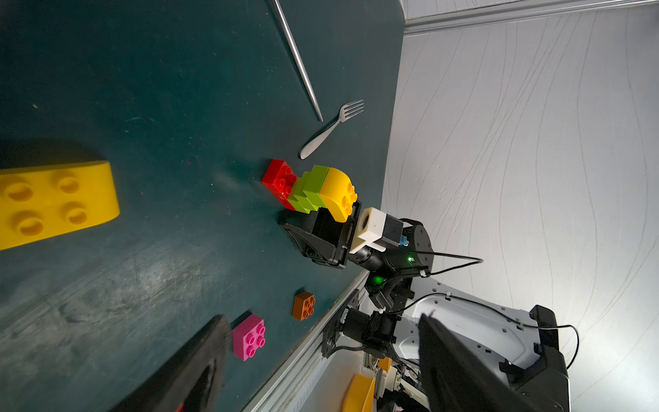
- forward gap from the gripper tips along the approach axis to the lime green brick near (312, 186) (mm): 159
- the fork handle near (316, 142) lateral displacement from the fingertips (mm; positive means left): +13
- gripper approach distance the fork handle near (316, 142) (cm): 29
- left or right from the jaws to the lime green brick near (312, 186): left
